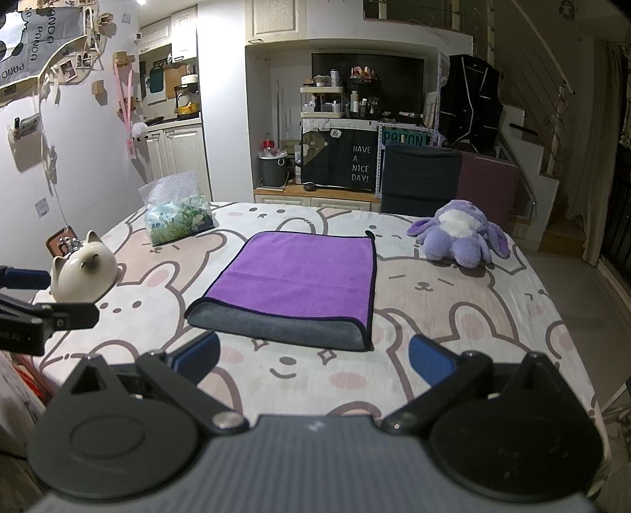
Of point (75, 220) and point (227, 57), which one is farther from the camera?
point (227, 57)
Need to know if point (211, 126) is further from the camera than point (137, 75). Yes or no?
Yes.
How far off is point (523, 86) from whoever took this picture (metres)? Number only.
1.46
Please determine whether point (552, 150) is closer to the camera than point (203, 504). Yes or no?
No.
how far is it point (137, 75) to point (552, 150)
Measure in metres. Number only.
2.84
